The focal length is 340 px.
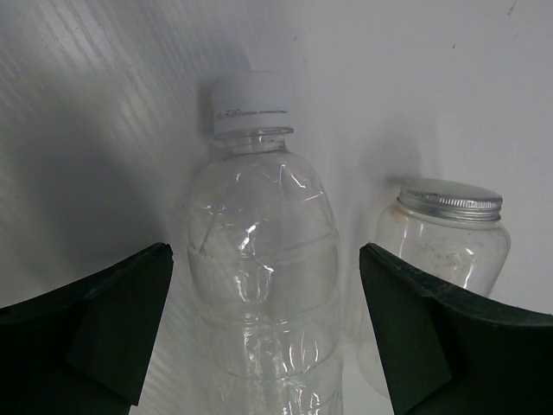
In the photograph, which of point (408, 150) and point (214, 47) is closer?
point (214, 47)

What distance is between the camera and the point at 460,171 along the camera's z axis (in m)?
0.254

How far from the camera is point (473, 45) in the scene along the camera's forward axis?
0.225m

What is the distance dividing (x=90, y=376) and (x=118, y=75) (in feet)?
0.344

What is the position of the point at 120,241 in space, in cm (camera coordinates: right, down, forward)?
(-6.8, 1.3, 14.5)

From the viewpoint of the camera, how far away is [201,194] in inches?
5.60

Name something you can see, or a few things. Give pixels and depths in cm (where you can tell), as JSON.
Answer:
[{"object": "silver lid", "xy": [451, 200], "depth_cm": 17.1}, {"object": "clear white-capped bottle", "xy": [259, 259]}]

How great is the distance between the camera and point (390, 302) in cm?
11.0

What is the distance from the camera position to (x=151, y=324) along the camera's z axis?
0.417ft

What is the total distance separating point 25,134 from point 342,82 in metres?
0.145

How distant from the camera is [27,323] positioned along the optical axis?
0.214 ft

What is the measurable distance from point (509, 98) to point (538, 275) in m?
0.231

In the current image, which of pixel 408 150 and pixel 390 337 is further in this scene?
pixel 408 150

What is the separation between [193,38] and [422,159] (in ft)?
0.536

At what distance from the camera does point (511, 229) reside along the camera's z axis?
320 millimetres

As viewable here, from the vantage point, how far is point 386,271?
0.114 metres

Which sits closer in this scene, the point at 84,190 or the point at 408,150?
the point at 84,190

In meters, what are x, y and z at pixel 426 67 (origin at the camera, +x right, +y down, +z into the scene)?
(0.092, -0.090, 0.208)
